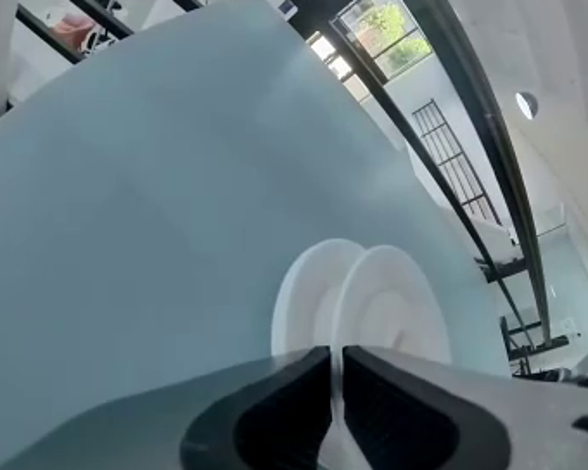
1. Depth check: which is nearer the camera, pixel x=163, y=0 or pixel x=156, y=365? Answer in a sentence.
Of pixel x=156, y=365 and pixel x=163, y=0, the one nearer the lens is pixel x=156, y=365.
2. Distance, pixel x=497, y=203 to pixel x=303, y=228? Round it. Answer in a sentence.
From pixel x=497, y=203 to pixel x=303, y=228 it is 5.46 meters.
3. Checking: how far is pixel x=203, y=306 from pixel x=357, y=161? Round it. Answer in a sentence.
The estimated distance from pixel x=357, y=161 to pixel x=203, y=306 is 0.26 meters.
4. distance from camera to pixel x=203, y=306? Round it. Answer in a sentence.
The camera sees pixel x=203, y=306 at a depth of 0.12 meters.
5. Find the depth of pixel x=497, y=203. Round it. Answer in a sentence.
From the viewpoint of this photo, pixel x=497, y=203 is 4.05 meters away.
6. How far is pixel x=163, y=0 located from pixel x=156, y=365? Round it. Answer in a sentence.
The real-world distance between pixel x=163, y=0 and pixel x=156, y=365 is approximately 4.19 meters.
